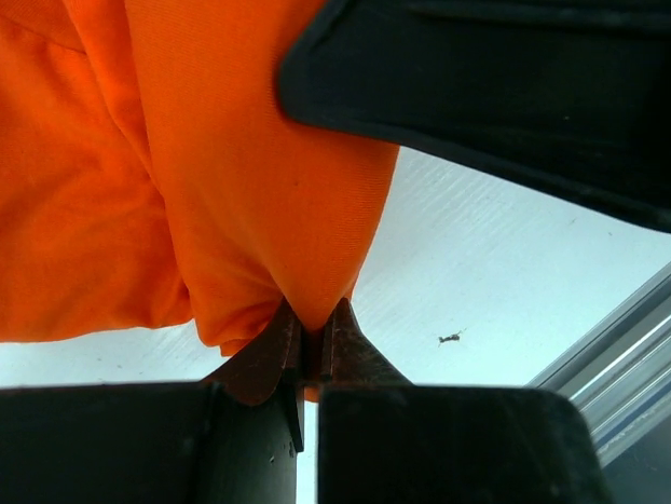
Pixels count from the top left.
Prompt: Point to the t-shirt, then give the depth in m.
Response: (203, 207), 0.12 metres

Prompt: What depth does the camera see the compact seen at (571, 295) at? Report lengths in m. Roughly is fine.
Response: Not visible

